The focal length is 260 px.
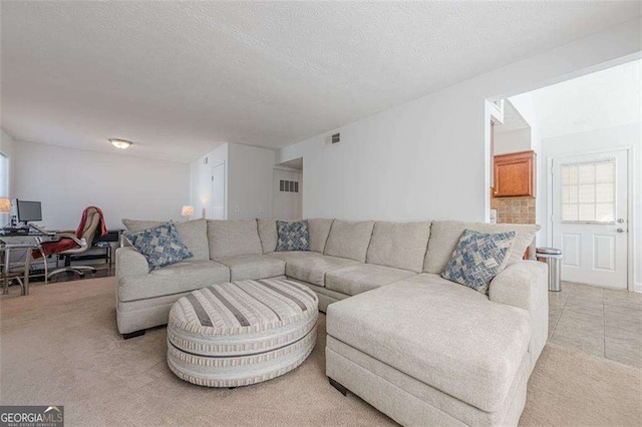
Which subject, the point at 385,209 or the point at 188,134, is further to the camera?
the point at 188,134

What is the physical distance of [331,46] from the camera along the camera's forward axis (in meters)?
2.05

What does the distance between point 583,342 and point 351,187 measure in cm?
280

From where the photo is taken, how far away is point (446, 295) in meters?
1.70

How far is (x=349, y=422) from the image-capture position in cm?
126

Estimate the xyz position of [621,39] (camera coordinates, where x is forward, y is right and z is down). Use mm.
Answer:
(1819, 2122, -1229)

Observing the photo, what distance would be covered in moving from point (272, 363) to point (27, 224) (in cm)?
545

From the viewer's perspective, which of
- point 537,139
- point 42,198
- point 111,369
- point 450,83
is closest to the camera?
point 111,369

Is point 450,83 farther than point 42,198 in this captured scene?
No

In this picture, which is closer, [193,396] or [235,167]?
[193,396]

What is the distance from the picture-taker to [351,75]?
249 cm

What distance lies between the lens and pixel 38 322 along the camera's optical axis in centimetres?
235

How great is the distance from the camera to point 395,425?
4.09 feet

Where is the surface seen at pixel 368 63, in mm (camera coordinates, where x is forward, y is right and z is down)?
(2275, 421, -1325)

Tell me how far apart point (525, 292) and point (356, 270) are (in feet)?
4.39

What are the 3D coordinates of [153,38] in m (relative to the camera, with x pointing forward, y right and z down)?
(1.96, -1.27, -1.33)

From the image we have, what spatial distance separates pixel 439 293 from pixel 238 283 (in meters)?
1.57

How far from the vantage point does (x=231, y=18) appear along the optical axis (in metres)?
1.76

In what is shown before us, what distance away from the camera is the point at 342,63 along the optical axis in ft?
7.49

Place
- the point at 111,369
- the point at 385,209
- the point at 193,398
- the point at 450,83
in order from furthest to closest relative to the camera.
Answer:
the point at 385,209 > the point at 450,83 > the point at 111,369 > the point at 193,398

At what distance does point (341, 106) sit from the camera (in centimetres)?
324

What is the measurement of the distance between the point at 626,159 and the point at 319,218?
4.36 m

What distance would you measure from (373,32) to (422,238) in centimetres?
182
